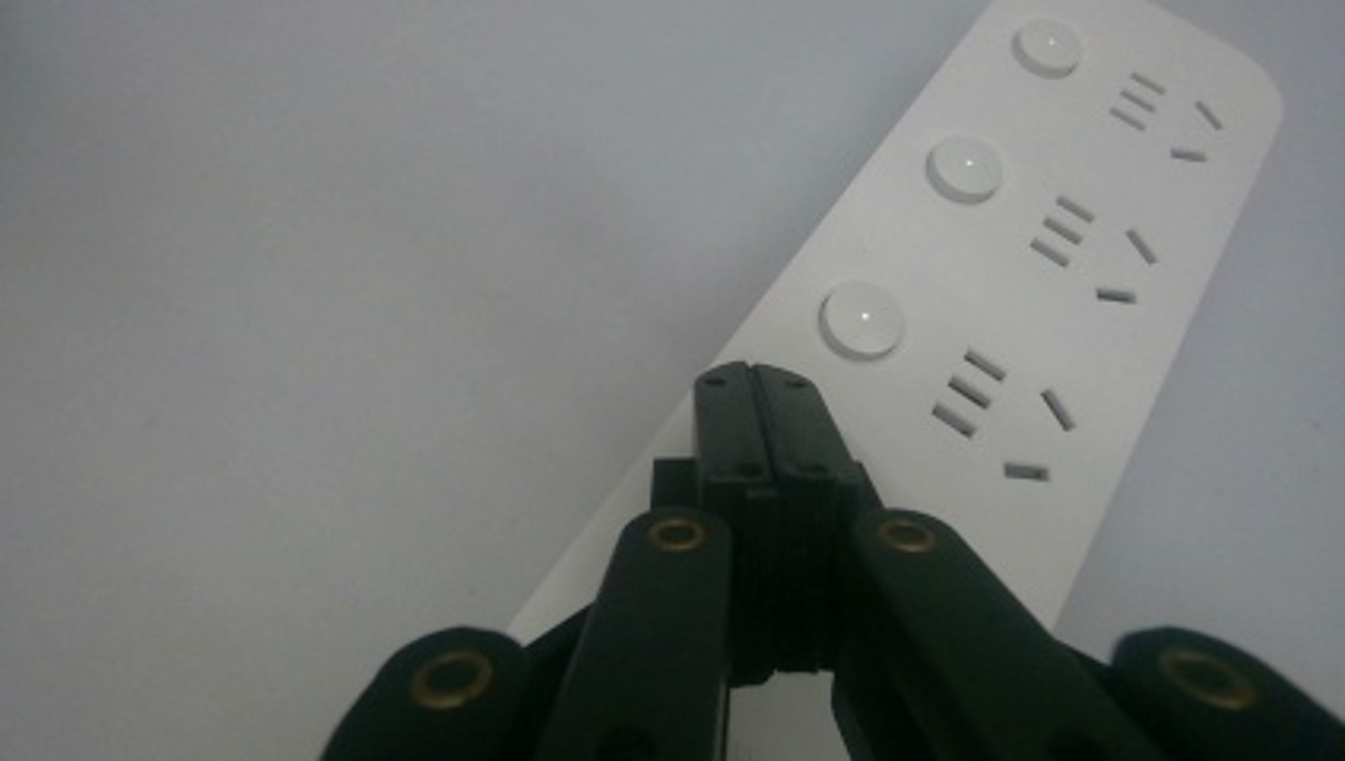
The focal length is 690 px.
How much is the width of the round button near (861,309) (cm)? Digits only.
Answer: 1.5
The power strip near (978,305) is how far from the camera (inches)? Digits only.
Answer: 5.1
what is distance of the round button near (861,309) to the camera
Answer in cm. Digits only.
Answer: 12.7
